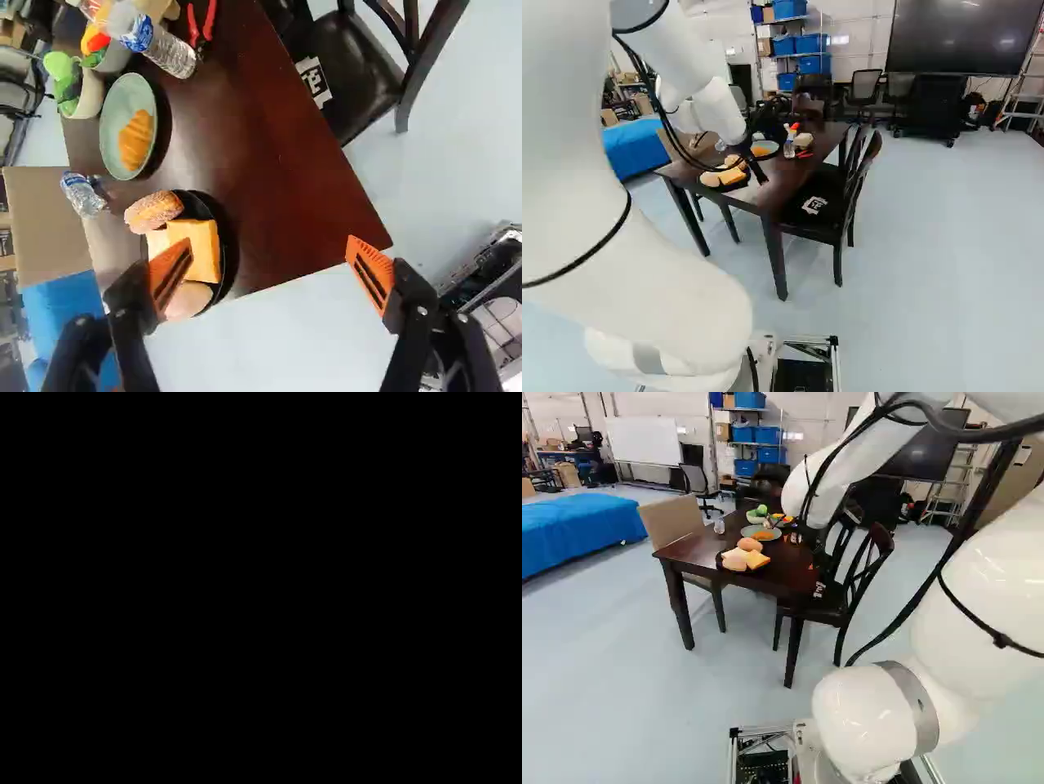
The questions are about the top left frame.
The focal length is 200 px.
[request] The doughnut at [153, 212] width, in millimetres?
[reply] Just about 65 mm.
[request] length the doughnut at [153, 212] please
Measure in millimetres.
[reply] Around 112 mm, longest side.
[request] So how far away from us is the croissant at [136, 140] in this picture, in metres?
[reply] Roughly 0.427 m from the viewpoint.
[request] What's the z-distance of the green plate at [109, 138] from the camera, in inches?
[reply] The depth is 20.6 in.
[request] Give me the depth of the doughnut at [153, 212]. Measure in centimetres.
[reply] It's 35.8 cm away.
